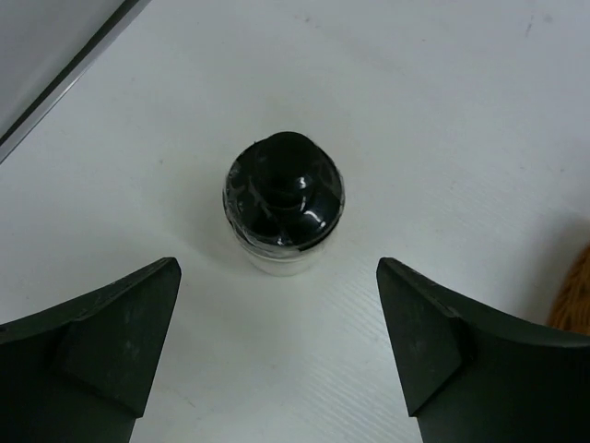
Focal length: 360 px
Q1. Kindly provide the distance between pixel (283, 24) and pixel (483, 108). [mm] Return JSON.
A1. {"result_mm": 186}

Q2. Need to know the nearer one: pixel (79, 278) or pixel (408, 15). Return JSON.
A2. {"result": "pixel (79, 278)"}

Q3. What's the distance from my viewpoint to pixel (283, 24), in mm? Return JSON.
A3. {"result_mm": 312}

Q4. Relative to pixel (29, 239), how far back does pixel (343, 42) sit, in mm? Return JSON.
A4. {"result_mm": 43}

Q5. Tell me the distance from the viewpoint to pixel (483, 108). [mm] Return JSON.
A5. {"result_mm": 301}

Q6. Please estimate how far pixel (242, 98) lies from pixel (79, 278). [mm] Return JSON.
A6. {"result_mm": 187}

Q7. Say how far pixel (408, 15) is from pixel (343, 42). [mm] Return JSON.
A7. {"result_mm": 68}

